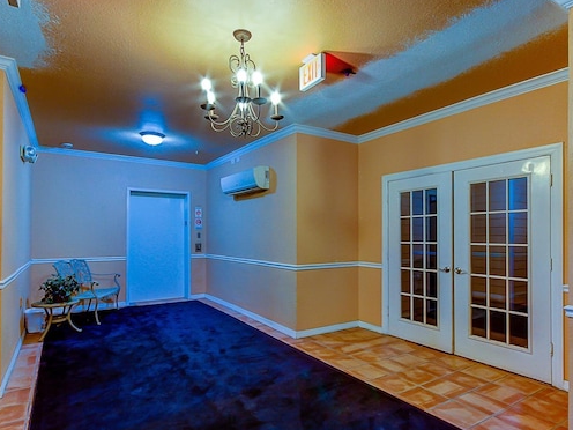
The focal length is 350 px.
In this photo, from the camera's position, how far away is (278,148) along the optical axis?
4.56m

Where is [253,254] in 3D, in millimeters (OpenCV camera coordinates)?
(-476, 576, 5056)

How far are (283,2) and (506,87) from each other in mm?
2278

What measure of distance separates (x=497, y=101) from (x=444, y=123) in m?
0.54

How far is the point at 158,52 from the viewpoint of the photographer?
2.48 meters

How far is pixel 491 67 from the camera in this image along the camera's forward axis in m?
2.81

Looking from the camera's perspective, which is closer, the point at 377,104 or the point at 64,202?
the point at 377,104

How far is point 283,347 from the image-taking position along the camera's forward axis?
3.82 meters

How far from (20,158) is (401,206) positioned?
13.5ft

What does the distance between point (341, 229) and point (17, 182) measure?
11.8 ft

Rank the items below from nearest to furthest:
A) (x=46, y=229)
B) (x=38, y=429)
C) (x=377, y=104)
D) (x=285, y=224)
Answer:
(x=38, y=429), (x=377, y=104), (x=285, y=224), (x=46, y=229)

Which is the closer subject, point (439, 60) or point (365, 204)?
point (439, 60)

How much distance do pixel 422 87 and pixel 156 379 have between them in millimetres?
3435

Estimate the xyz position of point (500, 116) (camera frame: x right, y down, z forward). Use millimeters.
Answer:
(1951, -897, 3304)

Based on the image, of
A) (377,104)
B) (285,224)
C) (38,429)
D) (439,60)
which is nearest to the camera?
(38,429)

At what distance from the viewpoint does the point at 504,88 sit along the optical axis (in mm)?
3203

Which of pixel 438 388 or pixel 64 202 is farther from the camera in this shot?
pixel 64 202

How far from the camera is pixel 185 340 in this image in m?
4.05

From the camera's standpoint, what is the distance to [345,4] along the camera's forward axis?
2.02 metres

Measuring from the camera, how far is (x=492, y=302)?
337cm

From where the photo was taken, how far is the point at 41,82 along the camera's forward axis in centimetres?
297

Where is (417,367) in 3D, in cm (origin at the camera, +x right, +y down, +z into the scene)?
(122, 143, 332)

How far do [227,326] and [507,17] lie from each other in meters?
4.15
